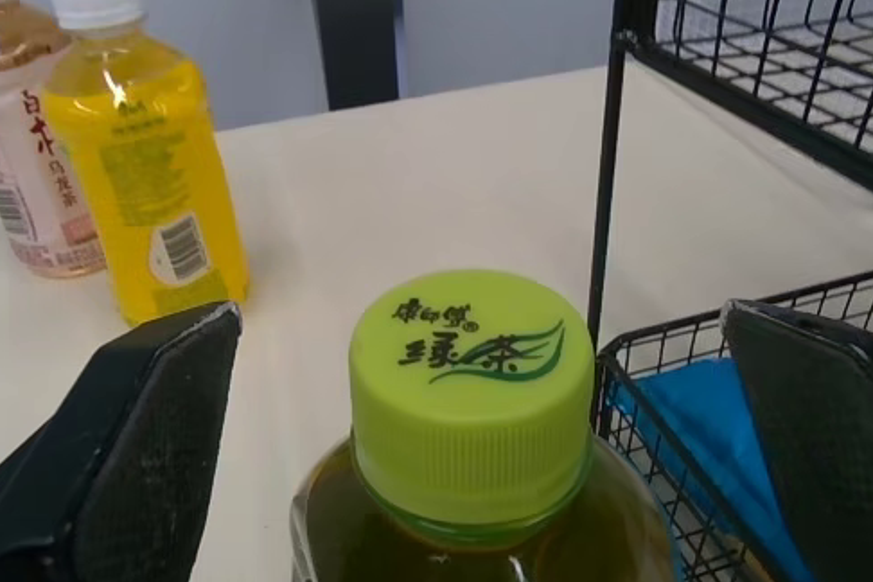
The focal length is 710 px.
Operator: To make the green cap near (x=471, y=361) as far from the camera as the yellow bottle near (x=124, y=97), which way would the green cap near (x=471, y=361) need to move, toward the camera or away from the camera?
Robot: away from the camera
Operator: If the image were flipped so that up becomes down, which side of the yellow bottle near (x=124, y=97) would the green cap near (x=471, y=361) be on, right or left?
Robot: right
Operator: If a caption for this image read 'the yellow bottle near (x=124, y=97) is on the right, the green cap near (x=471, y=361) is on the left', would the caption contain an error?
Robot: yes
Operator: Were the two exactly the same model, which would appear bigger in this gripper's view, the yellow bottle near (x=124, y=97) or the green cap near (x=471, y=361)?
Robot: the green cap
